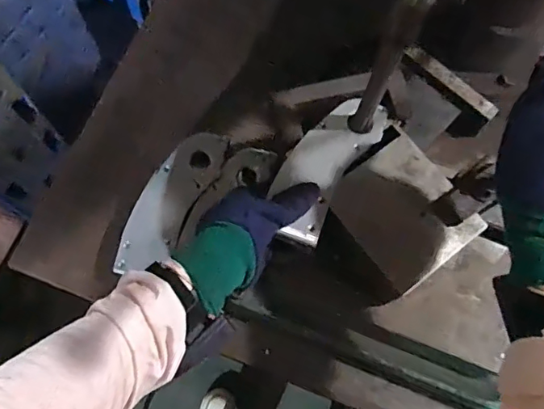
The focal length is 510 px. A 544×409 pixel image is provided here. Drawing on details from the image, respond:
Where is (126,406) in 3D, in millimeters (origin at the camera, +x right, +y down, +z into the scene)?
(-115, 159, 400)

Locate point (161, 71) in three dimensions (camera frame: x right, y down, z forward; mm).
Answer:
(-152, -182, 697)

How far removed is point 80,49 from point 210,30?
1.335 ft

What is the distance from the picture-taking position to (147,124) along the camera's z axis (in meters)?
0.678

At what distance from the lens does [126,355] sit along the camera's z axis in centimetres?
38.8

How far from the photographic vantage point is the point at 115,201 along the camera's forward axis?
2.145 ft

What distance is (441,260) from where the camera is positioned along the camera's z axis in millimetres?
492

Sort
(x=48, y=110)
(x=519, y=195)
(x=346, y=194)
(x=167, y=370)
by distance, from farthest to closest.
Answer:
(x=48, y=110) > (x=346, y=194) > (x=167, y=370) > (x=519, y=195)

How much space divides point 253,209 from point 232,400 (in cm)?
90.4

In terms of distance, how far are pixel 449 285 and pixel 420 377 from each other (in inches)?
4.29

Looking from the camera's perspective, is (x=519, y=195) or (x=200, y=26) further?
(x=200, y=26)

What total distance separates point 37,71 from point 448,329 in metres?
0.828

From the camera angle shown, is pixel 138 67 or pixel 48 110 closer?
pixel 138 67

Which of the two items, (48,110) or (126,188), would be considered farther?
(48,110)

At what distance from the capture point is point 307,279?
1.866ft

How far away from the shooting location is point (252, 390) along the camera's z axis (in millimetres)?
1250

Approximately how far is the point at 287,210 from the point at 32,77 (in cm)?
67.8

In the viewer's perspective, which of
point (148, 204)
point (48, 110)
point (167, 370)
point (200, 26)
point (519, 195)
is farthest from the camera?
point (48, 110)

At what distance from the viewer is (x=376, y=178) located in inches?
20.14

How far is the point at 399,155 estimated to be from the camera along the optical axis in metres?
0.524

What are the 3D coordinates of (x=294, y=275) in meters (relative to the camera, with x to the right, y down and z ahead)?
(0.025, 0.079, 0.568)

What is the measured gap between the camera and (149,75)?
68.9 cm

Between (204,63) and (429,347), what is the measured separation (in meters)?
0.472
